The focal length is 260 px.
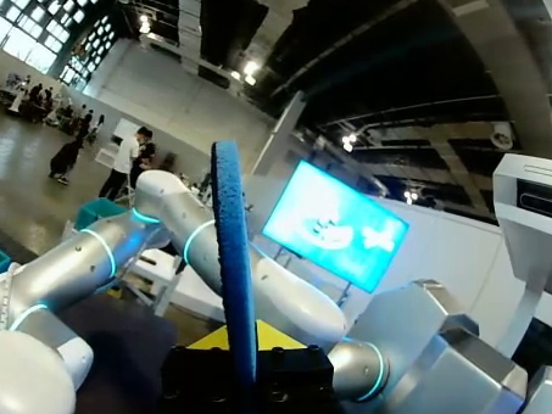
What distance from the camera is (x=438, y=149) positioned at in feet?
17.741

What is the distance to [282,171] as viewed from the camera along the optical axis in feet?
25.498

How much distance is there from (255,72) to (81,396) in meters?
7.667

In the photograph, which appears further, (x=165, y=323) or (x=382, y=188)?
(x=382, y=188)

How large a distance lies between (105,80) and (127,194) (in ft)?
18.705

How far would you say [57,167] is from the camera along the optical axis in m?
3.481

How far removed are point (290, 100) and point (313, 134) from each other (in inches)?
52.32

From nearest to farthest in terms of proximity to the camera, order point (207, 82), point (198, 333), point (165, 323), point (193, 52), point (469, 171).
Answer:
point (165, 323), point (198, 333), point (469, 171), point (193, 52), point (207, 82)

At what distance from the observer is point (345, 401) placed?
1.236ft

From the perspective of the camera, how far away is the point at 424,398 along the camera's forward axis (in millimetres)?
241

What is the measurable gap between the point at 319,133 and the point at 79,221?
759.1 cm

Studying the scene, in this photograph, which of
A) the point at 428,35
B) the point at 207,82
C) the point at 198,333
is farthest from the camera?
the point at 207,82

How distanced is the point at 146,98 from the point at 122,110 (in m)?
0.902

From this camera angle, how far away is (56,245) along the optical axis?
197.8cm

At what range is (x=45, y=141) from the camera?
4.618m

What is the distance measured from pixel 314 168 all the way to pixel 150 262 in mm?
1337

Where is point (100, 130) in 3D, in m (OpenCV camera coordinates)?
(-5.490, -2.549, 6.575)

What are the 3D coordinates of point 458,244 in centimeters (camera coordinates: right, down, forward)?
(207.3, 37.3, 235.0)

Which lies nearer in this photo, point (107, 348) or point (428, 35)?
point (107, 348)

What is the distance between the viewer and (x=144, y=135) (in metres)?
3.940

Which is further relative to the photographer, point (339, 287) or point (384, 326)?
point (339, 287)

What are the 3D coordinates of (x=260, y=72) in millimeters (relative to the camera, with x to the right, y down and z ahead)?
(-367, -3820, 6595)

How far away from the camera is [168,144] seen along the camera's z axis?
7380mm
